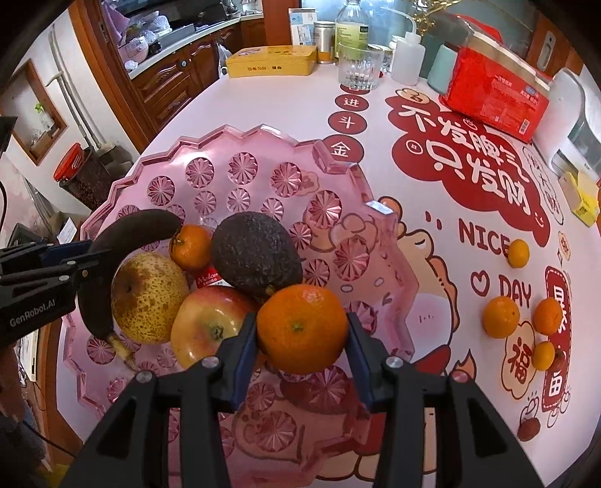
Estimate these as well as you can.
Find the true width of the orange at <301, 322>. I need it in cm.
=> around 4.1 centimeters
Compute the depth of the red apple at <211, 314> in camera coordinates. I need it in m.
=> around 0.123 meters
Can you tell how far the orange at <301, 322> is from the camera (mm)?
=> around 94 millimeters
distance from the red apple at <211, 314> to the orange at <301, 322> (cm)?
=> around 6.0 centimeters
